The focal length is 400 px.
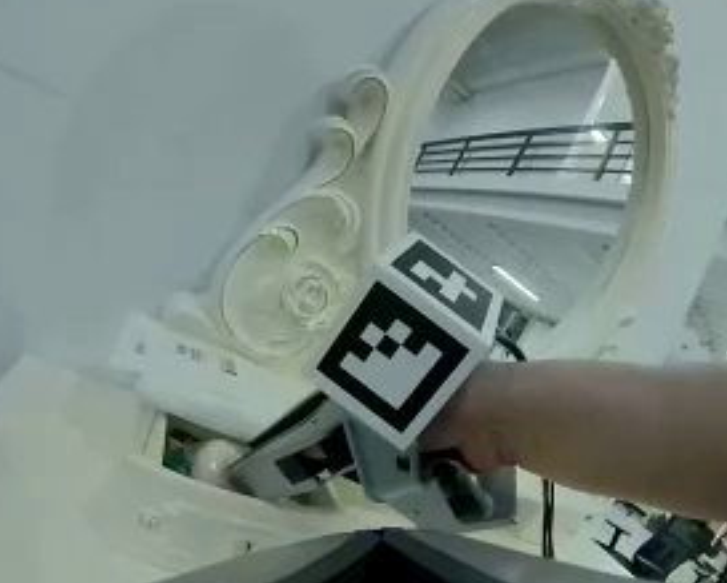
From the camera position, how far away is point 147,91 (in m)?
0.34

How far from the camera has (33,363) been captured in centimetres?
33.8

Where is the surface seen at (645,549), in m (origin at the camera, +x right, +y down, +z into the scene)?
(2.033, 1.790, 2.156)

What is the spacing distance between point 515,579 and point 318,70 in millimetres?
447

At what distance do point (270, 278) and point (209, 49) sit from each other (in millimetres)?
234

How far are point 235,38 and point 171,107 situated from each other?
9.2cm

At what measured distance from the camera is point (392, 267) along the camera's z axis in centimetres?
17.3

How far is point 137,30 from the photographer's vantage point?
32.4 centimetres

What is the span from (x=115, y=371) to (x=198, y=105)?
25.9 centimetres

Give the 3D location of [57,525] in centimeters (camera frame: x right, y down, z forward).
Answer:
(-20.1, 14.6, 19.8)

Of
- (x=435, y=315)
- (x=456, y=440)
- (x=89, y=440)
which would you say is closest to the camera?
(x=435, y=315)

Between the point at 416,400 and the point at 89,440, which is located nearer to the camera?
the point at 416,400

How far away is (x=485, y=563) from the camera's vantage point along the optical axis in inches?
3.06

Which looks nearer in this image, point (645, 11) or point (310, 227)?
point (310, 227)

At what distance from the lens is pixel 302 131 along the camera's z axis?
1.344ft

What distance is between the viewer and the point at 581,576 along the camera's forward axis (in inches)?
2.70

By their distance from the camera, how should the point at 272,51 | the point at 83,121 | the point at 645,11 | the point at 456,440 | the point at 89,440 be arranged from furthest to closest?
the point at 645,11 > the point at 272,51 > the point at 83,121 > the point at 89,440 > the point at 456,440

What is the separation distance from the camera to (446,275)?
19.5 cm

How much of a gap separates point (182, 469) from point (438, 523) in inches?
6.91

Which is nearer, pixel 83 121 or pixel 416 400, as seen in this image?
pixel 416 400

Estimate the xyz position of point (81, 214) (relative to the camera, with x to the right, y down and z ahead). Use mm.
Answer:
(-270, -80, 345)

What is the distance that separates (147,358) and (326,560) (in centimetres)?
27.3

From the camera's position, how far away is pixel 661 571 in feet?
6.60
